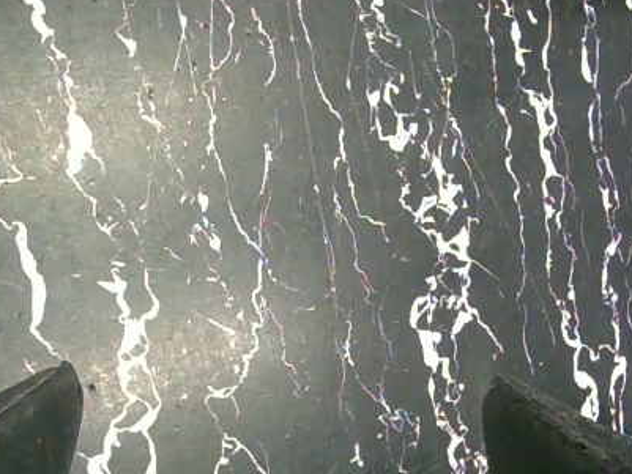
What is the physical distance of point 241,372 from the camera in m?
0.37

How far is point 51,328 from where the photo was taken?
0.31m

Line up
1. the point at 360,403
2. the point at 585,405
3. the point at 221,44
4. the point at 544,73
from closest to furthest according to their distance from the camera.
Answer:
the point at 221,44 < the point at 360,403 < the point at 544,73 < the point at 585,405

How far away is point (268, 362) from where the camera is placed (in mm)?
376

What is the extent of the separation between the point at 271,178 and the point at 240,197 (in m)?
0.02

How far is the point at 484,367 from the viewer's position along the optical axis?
469 millimetres

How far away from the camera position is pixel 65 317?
315 millimetres

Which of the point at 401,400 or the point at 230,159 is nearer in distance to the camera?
the point at 230,159

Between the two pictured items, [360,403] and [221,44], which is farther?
[360,403]

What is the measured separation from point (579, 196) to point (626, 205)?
2.34 inches

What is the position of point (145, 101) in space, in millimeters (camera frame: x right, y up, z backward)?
(-83, 65, -333)

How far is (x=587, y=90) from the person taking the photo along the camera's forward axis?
1.679ft

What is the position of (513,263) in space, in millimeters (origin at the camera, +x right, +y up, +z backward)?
(136, -19, -479)

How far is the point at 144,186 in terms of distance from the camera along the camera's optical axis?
0.33m

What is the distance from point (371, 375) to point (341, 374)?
23mm

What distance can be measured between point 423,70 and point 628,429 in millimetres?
355

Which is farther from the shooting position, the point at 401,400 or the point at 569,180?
the point at 569,180

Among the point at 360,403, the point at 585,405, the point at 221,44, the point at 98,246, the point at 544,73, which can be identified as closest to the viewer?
the point at 98,246

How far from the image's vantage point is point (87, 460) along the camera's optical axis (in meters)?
0.32

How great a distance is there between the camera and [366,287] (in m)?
0.41

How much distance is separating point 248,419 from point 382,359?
0.10 meters

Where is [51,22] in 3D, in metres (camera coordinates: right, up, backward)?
(-0.119, 0.096, -0.308)

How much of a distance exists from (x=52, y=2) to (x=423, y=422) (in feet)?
1.06
